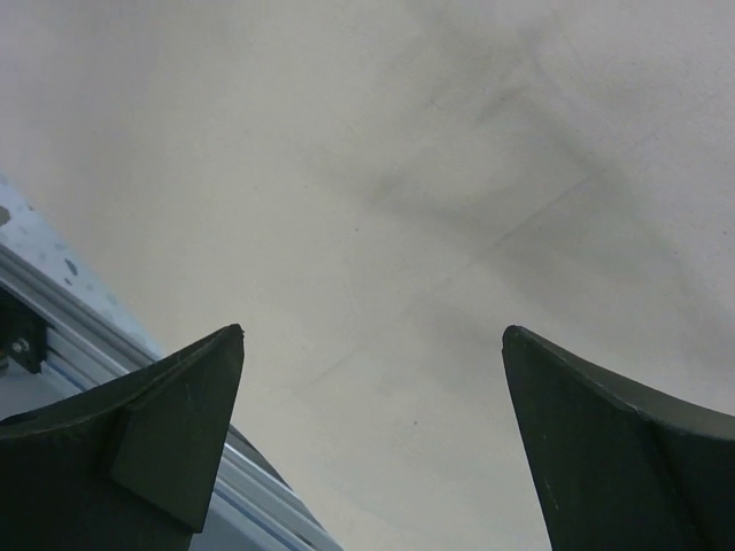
Question: Would you say the spot at pixel (40, 389) or the spot at pixel (585, 398) is farther from the camera? Use a full sentence.
Answer: Checking the spot at pixel (40, 389) against the spot at pixel (585, 398), the farther from the camera turns out to be the spot at pixel (40, 389).

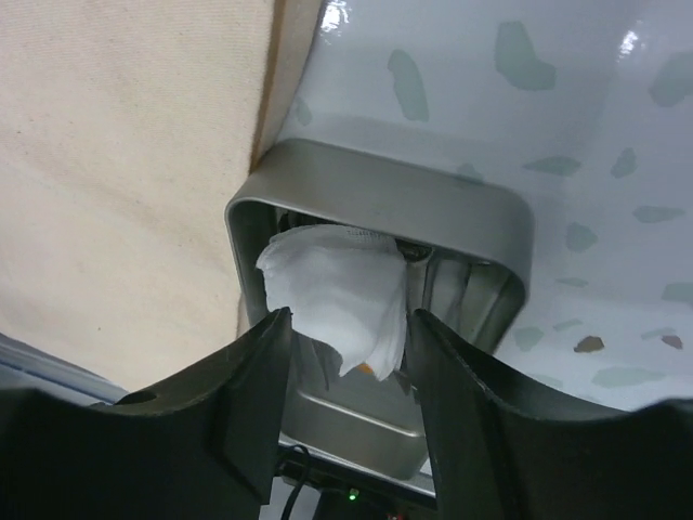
Question: Would you say the spot at pixel (181, 46) or the spot at pixel (197, 134) is farther from the camera? Use a full sentence.
Answer: Checking the spot at pixel (181, 46) against the spot at pixel (197, 134), the farther from the camera turns out to be the spot at pixel (197, 134).

